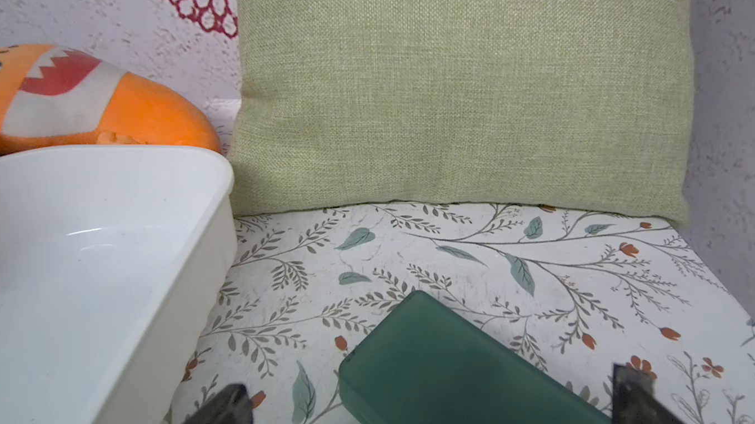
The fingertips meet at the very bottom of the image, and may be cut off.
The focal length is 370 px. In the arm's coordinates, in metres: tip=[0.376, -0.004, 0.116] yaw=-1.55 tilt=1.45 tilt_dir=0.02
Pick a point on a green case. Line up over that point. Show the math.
Green case: pixel (469, 411)
Where the gripper would land: below the picture
Offset right in the picture ≈ 0.021 m
Offset up in the picture ≈ 0.048 m
Picture right, in the arm's axes = (cos(yaw), sin(yaw)) = (cos(-1.55), sin(-1.55)) = (0.021, -1.000)
Picture up, in the arm's axes = (-sin(yaw), cos(yaw)) = (1.000, 0.021)
Move = offset right · picture right + offset up · picture up = 0.021 · (0.021, -1.000) + 0.048 · (1.000, 0.021) = (0.048, -0.020) m
Target = tip + move = (0.376, -0.004) + (0.048, -0.020) = (0.424, -0.024) m
Length of the move = √(0.048² + (-0.020)²) = 0.052 m
Lined up to begin with (within 0.02 m)? 0.052 ≥ 0.02, so no
